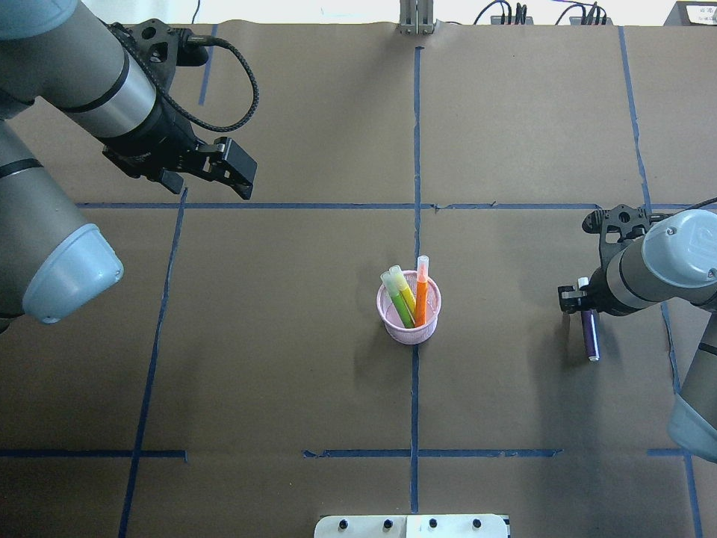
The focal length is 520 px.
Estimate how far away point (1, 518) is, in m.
0.712
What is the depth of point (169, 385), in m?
0.789
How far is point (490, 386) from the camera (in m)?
0.790
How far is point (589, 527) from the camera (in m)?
0.726
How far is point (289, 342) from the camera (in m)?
0.814
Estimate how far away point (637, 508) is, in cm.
73.5
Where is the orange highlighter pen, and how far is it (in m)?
(421, 277), 0.740 m
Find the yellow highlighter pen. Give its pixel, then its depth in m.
(402, 282), 0.750 m
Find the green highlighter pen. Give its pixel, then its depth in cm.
(390, 284), 74.2 cm
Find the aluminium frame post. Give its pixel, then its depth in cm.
(416, 16), 99.2 cm
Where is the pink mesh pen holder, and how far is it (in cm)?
(425, 335), 80.4 cm
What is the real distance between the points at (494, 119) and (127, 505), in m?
0.845
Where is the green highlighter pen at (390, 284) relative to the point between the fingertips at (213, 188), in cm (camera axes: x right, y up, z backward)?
20.8, -12.0, -10.4
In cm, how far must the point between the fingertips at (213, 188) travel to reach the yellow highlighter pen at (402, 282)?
27.7
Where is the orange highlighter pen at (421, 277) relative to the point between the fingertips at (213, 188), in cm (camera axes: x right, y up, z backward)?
25.3, -11.0, -10.1
